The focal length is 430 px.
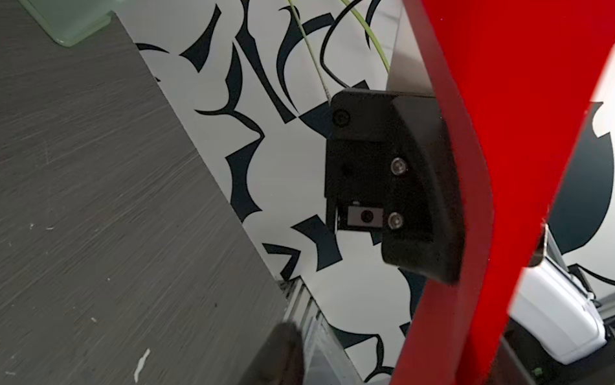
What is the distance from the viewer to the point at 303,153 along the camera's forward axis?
0.803m

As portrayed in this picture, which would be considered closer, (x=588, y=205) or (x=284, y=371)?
(x=284, y=371)

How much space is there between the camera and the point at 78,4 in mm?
570

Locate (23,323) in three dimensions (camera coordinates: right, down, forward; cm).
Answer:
(-25.0, 10.1, 46.7)

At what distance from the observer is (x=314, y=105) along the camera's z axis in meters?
0.765

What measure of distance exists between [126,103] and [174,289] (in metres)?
0.258

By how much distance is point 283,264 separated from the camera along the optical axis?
0.898m

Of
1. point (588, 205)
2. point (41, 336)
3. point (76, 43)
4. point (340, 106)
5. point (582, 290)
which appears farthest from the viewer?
point (588, 205)

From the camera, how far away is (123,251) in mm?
584

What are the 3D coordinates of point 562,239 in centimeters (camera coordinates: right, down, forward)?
(45.1, 7.7, 73.6)

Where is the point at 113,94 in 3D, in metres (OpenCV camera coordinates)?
(-0.271, -0.137, 0.654)

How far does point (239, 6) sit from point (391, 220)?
0.652 metres

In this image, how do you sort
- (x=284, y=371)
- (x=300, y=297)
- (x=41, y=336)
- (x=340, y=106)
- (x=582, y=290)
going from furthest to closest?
(x=300, y=297)
(x=41, y=336)
(x=582, y=290)
(x=340, y=106)
(x=284, y=371)

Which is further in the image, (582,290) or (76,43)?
(76,43)

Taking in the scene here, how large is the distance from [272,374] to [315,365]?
79.4 centimetres

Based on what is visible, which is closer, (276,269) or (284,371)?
(284,371)

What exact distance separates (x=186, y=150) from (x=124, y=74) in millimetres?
145

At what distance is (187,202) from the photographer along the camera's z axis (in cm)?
71.1

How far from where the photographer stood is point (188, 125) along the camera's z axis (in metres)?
0.837

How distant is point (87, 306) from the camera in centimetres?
52.2

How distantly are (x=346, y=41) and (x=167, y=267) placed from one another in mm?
413

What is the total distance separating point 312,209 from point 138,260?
0.329 metres

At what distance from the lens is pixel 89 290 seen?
53.2cm
